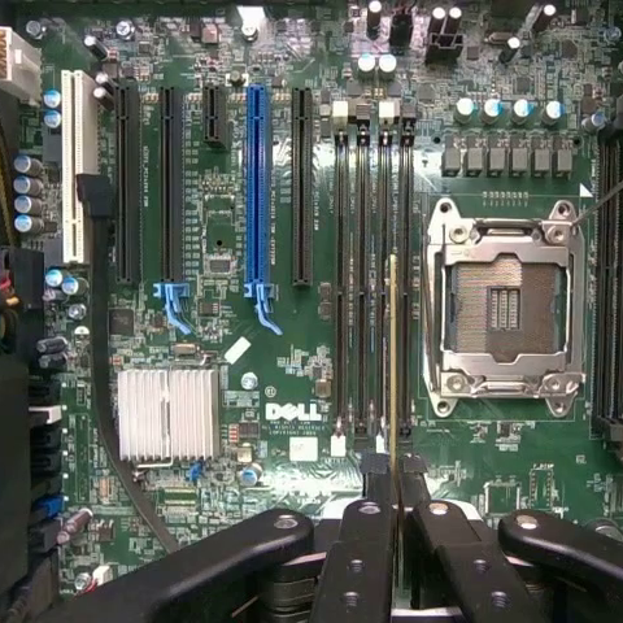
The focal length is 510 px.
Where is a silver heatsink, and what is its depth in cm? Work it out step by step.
Location: (166, 405)
Opposite edges: (118, 415), (217, 415)
Size in pixels = 217 - 118 = 99 px
Real size ≈ 4.5 cm
Distance = focal length · real size / size in pixels = 510 · 4.5 / 99 = 23.2 cm
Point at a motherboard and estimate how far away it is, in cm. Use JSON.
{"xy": [357, 265], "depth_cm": 24.1}
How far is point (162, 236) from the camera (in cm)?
23.9
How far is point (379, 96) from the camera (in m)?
0.241
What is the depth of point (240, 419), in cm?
24.6
